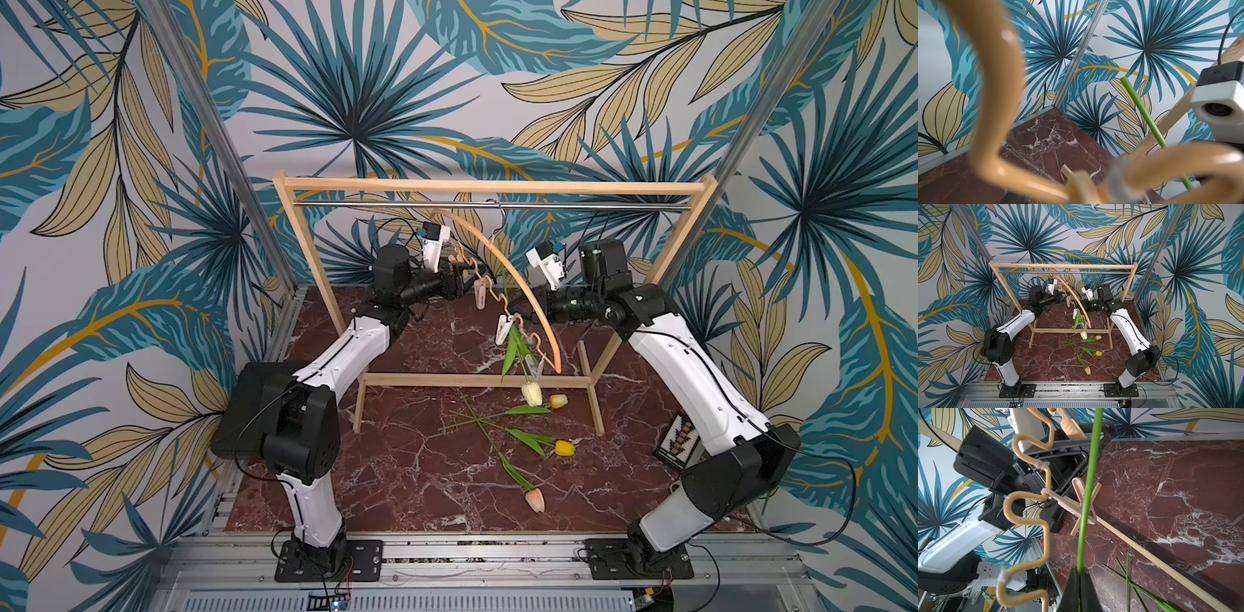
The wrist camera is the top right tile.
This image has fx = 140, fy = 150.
Question: Which is nearer to us in this shot, the surface at [966, 178] or the surface at [1086, 9]?
A. the surface at [1086, 9]
B. the surface at [966, 178]
Answer: B.

Question: how far away is the surface at [1032, 133] from the camera in this shot
A. 80 cm
B. 57 cm
C. 41 cm
Answer: B.

Question: Is the surface at [1051, 155] nearer to the point the photo was taken from than the surface at [1119, 171]?
A. No
B. Yes
Answer: A.

Question: I'm wondering how far the surface at [1032, 133] is from the surface at [1051, 155].
A. 23 cm
B. 44 cm
C. 12 cm
Answer: C.

